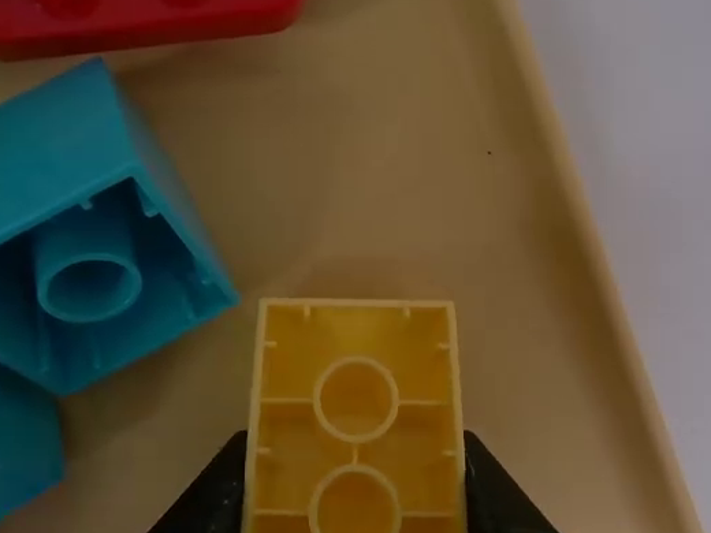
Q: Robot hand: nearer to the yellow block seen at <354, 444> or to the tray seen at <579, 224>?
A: the yellow block
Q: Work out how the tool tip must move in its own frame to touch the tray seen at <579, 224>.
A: right: 4.4 cm; up: 3.6 cm; forward: 2.5 cm
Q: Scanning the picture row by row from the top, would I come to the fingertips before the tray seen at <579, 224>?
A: no
